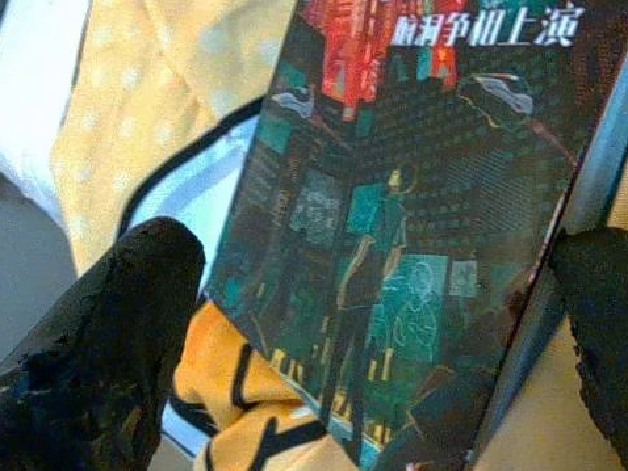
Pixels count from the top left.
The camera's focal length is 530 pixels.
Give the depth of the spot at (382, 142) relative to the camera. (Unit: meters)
0.129
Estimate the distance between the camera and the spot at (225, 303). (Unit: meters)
0.177
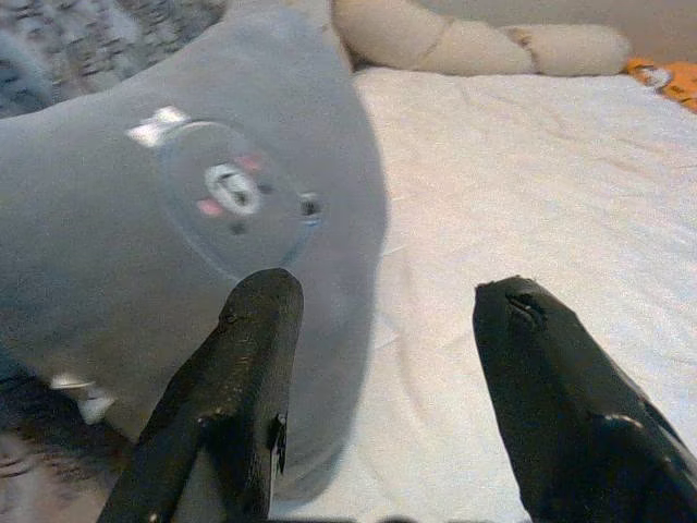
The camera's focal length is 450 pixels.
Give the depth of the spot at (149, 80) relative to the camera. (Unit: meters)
0.214
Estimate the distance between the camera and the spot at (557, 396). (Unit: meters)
0.066
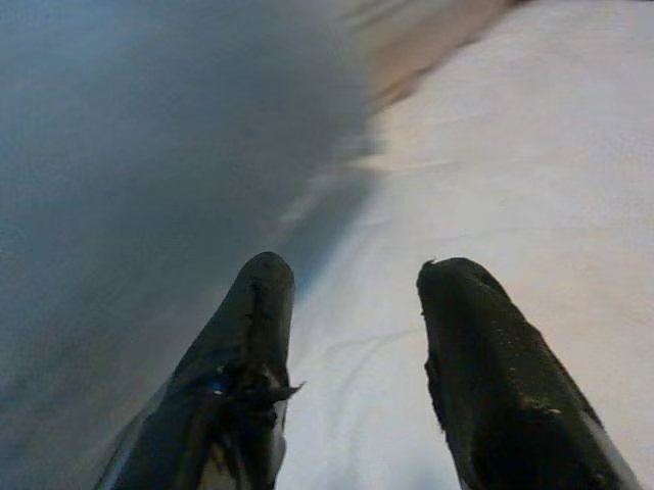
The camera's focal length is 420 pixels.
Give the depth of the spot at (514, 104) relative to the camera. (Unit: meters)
0.541
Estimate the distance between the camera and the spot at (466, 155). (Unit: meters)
0.462
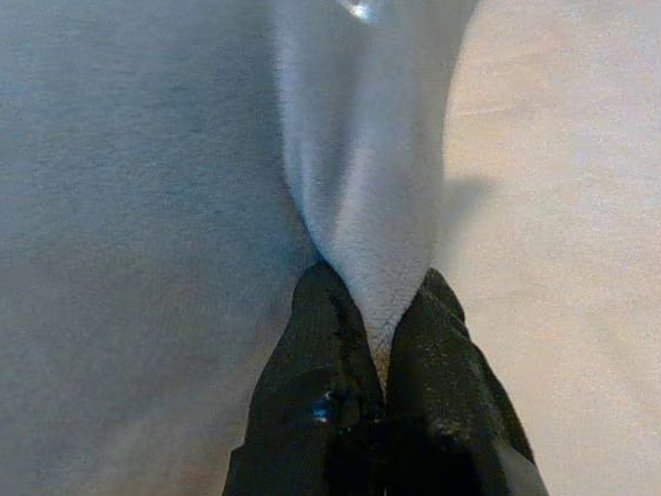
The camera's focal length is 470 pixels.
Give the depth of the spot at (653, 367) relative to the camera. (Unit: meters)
0.243
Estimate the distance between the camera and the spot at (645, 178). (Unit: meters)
0.336
